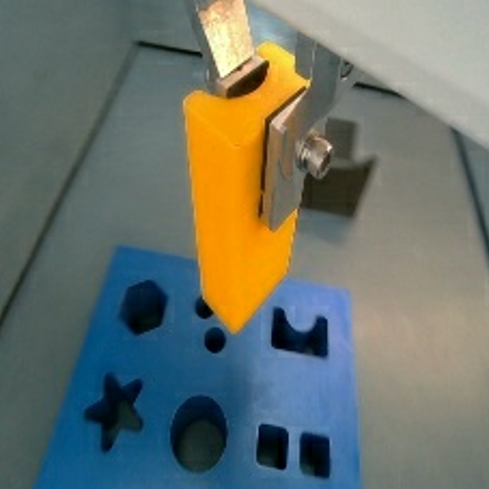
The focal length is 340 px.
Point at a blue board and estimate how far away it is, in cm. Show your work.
Position in the image: (156, 373)
Edge pixels: (70, 388), (354, 388)
Apparent span = 354 − 70 = 284 px
True span ≈ 22.8 cm
Depth = focal length × true span ÷ apparent span = 340 × 22.8 ÷ 284 = 27.3 cm
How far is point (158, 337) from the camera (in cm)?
28.7
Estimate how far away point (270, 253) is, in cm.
16.9
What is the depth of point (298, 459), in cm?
24.9
